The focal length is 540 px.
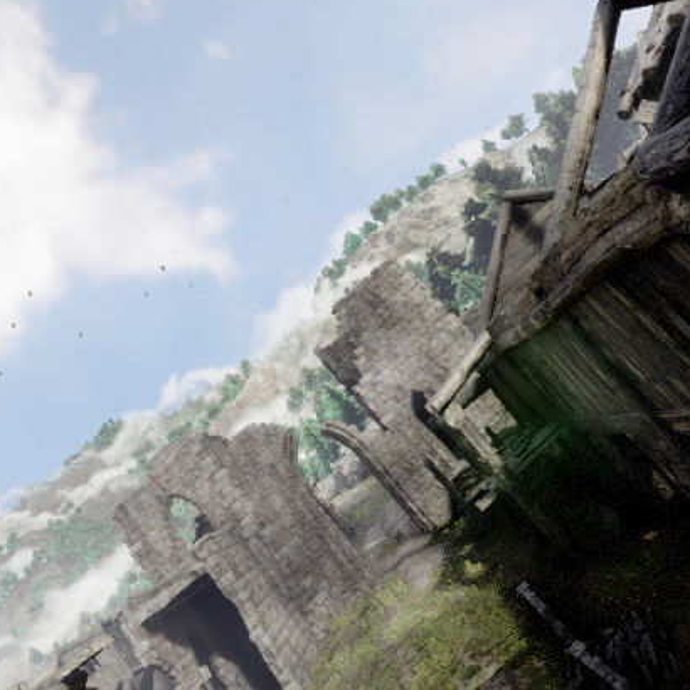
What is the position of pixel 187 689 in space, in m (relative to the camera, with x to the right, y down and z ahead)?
(-2.37, 5.13, 7.88)

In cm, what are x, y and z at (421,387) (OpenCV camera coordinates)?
(352, 205, 2595)

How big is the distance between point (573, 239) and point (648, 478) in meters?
6.87

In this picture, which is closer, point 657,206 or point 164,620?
point 657,206

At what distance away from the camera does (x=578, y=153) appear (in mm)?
9943

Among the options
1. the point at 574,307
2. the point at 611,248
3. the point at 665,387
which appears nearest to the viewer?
the point at 611,248

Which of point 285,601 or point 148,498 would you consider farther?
point 148,498

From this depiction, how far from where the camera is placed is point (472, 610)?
49.6 ft

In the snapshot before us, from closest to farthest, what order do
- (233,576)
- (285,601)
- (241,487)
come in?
(233,576) < (285,601) < (241,487)

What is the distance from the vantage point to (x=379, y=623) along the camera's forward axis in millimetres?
19230

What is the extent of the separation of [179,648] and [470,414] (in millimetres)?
15590

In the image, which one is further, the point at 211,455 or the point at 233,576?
the point at 211,455

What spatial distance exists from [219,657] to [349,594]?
603 centimetres

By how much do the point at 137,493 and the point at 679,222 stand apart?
25600 mm

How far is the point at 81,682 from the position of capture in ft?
21.8

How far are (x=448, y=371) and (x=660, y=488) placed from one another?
14509 millimetres

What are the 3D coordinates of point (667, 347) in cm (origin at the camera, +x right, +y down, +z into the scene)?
(420, 4, 746)

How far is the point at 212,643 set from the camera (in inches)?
877

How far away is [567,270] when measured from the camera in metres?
8.16

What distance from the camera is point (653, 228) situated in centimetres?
572

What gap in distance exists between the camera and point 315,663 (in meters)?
20.3

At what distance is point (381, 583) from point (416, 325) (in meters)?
11.8

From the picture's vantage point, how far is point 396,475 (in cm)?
2516
